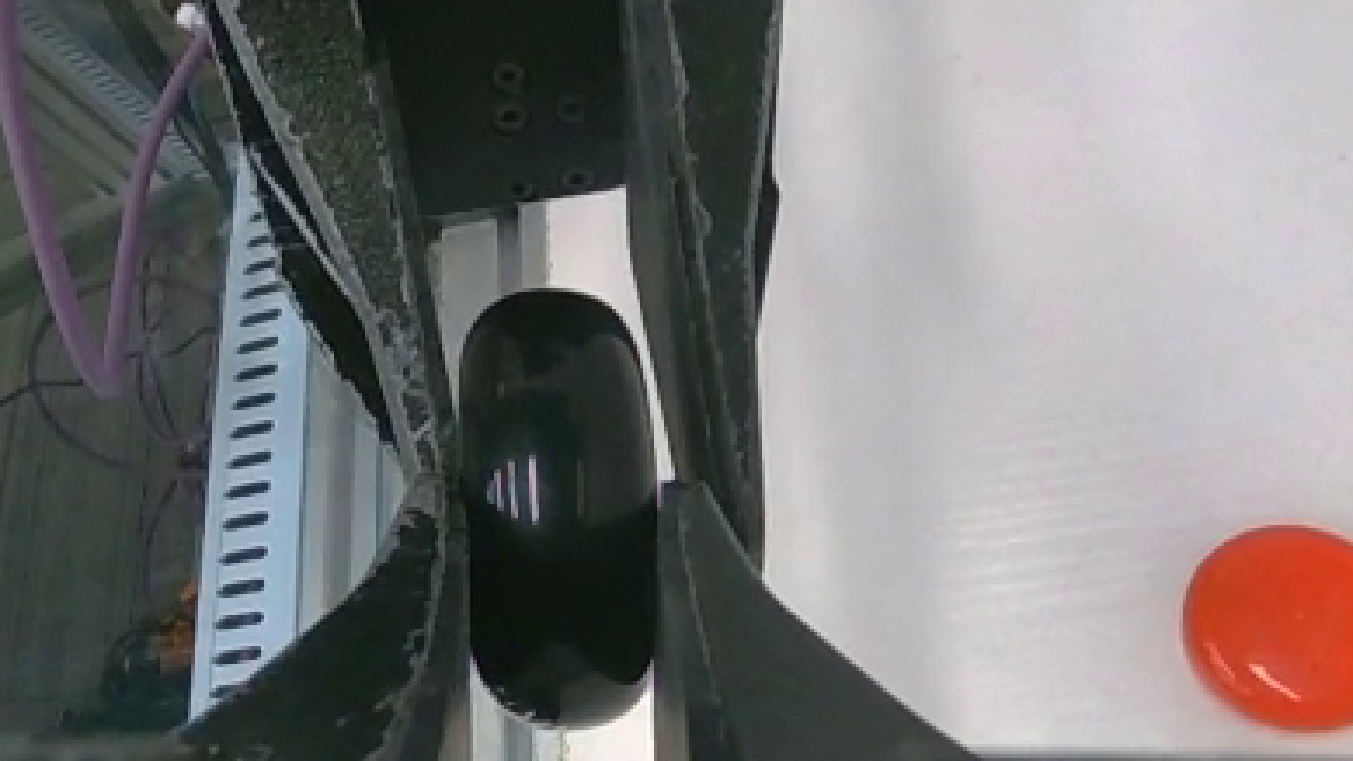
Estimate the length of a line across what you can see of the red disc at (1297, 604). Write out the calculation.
Physical size ≈ 4.8 cm
Edge pixels: (1297, 526), (1297, 731)
Apparent size = 731 − 526 = 205 px
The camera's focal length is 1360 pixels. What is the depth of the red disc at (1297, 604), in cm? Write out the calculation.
Distance = focal length × physical size / apparent size = 1360 × 4.8 / 205 = 31.8 cm
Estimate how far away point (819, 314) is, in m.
0.409
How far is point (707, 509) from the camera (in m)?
0.129
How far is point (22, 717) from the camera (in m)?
0.468
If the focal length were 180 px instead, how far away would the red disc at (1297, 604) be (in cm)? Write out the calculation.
Distance = focal length × physical size / apparent size = 180 × 4.8 / 205 = 4.2 cm
